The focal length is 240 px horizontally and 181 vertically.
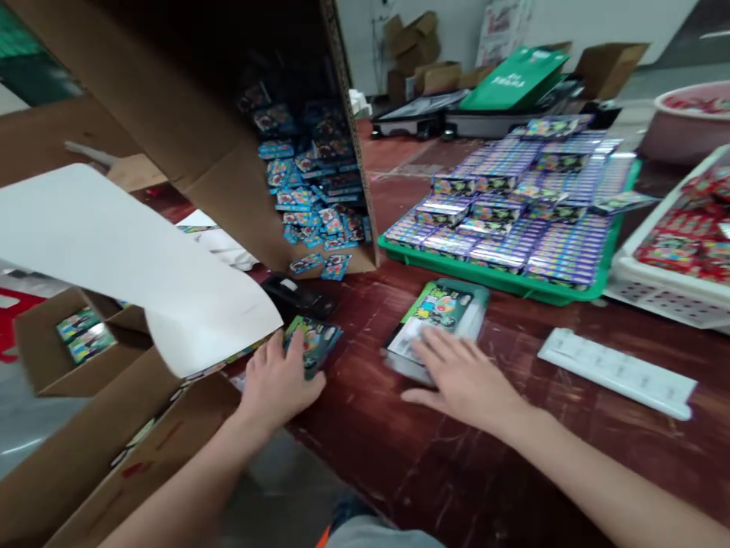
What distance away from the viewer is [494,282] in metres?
0.441

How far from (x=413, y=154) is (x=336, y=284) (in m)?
0.857

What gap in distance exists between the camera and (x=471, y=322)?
0.420m

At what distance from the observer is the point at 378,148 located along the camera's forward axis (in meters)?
1.123

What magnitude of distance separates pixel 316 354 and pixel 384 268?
27.7 centimetres

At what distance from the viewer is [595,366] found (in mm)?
334

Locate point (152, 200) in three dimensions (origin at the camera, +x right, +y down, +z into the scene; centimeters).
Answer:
(-102.1, -47.0, 111.9)

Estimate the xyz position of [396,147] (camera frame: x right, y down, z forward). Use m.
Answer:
(0.142, -0.752, 1.080)

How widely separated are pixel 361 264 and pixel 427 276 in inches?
6.08

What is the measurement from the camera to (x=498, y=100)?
90.2cm

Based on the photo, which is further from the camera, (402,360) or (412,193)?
(412,193)

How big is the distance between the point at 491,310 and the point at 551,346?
108 millimetres

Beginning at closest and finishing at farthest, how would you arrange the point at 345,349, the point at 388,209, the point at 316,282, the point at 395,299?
the point at 345,349
the point at 395,299
the point at 316,282
the point at 388,209

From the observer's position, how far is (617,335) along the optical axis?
389 millimetres

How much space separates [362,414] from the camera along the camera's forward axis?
0.350 meters

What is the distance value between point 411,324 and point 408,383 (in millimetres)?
117

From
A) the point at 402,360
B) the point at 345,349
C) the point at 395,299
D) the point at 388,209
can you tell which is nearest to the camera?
the point at 402,360

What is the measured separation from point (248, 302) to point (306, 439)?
33.6cm

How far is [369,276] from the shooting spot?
1.791ft

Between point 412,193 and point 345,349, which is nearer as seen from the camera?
point 345,349

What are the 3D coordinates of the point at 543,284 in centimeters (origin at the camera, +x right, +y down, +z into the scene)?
(27.6, 2.1, 38.7)

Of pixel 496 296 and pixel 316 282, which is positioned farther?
pixel 316 282

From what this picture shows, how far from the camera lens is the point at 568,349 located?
13.87 inches
